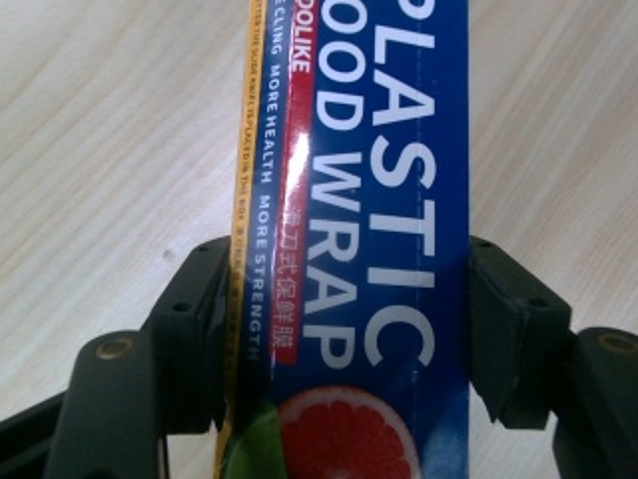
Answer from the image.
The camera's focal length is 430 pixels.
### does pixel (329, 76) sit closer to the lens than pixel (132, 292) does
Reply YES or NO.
YES.

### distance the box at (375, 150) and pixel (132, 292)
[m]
0.093 m.

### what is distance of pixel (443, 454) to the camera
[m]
0.081 m.

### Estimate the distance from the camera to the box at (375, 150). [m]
0.093 m.

